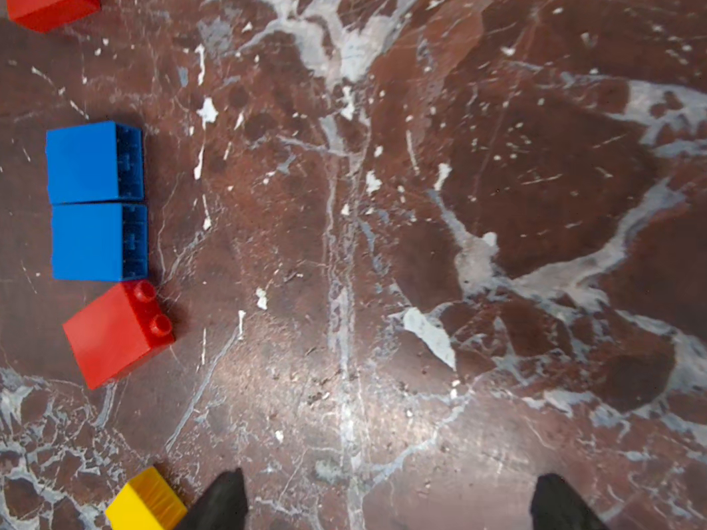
The yellow lego located at 143,511 sits 19.3cm from the camera.
A grasp on the blue lego located at 90,154 requires a jaw opening of about 4.1cm.
The vector from the blue lego located at 90,154 to the yellow lego located at 143,511 has a length of 14.6cm.
